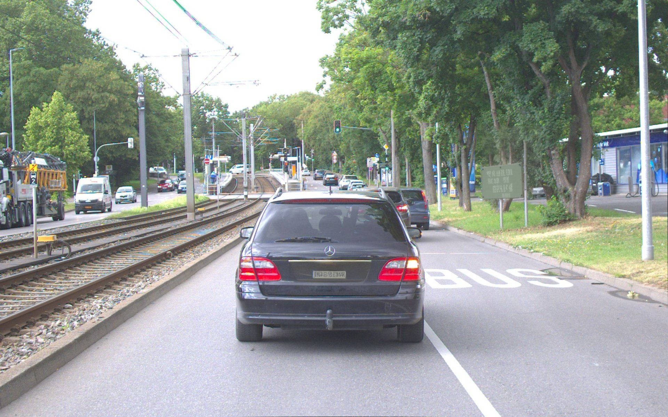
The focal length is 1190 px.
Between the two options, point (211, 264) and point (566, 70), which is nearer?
point (211, 264)

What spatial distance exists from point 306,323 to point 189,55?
42751 mm

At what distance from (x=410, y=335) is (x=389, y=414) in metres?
3.03

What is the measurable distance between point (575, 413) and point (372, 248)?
268 centimetres

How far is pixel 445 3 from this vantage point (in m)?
29.0

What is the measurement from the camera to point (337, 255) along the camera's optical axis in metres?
10.2

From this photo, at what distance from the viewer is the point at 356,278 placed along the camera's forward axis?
1030cm

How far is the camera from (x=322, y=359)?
10514 mm

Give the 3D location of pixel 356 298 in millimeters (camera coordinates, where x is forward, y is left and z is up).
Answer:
(10242, -208, -803)

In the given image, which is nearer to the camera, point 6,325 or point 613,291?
point 6,325

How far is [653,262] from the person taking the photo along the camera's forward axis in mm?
19770

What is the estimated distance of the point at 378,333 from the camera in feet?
34.0

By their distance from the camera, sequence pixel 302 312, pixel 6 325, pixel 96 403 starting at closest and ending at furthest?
pixel 96 403
pixel 302 312
pixel 6 325

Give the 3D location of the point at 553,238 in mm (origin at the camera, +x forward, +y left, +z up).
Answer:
(28247, -5256, -816)

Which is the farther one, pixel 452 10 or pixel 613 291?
pixel 452 10

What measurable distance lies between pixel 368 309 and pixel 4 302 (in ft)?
23.3

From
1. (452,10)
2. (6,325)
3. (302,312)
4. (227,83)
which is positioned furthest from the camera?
(227,83)

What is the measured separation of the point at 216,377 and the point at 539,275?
11.9 metres

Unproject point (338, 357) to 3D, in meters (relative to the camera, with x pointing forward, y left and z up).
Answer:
(10.65, -0.05, -1.36)

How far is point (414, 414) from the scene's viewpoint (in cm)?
809

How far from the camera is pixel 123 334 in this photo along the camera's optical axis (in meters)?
12.1

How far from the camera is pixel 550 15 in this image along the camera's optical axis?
33.2 meters

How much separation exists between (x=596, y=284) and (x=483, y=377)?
9.44 metres
